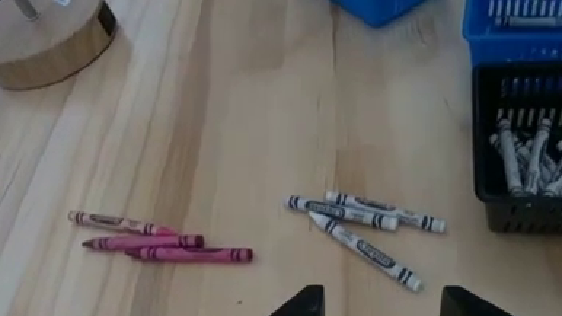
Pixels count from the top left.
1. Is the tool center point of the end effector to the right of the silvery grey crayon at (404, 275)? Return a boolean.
false
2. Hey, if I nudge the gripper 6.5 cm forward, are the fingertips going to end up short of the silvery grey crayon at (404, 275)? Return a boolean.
true
